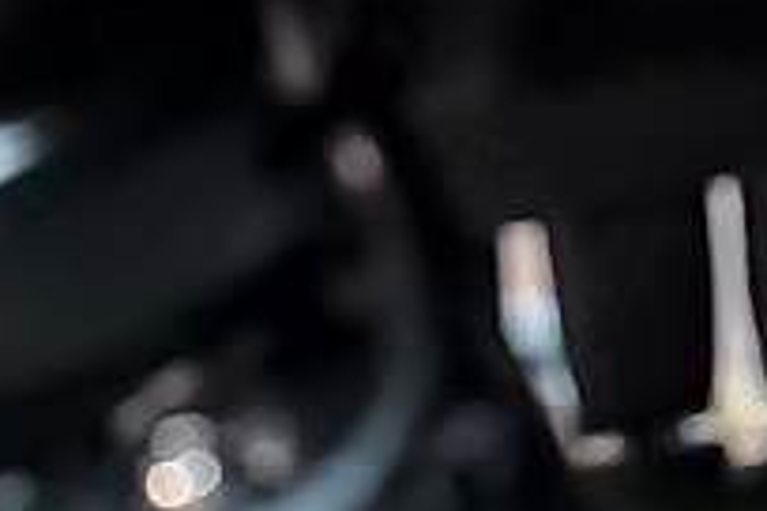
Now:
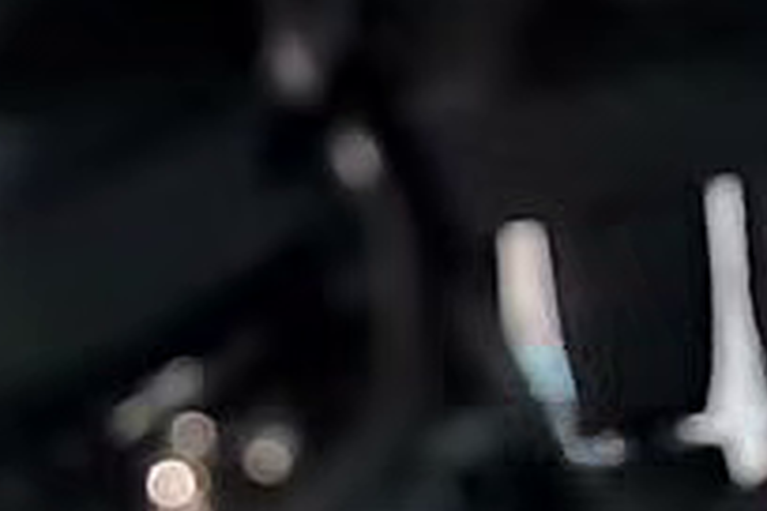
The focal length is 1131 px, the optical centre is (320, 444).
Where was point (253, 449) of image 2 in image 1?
on the gripper
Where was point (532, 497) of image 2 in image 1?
on the gripper
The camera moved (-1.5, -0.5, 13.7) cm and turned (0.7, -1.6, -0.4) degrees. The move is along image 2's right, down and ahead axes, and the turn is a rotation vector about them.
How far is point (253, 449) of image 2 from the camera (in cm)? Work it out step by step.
Match in image 1: it moves with the camera, so can't triangulate
Estimated depth ≈ 6.5 cm
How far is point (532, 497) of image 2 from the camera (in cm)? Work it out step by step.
Match in image 1: it moves with the camera, so can't triangulate
Estimated depth ≈ 6.5 cm
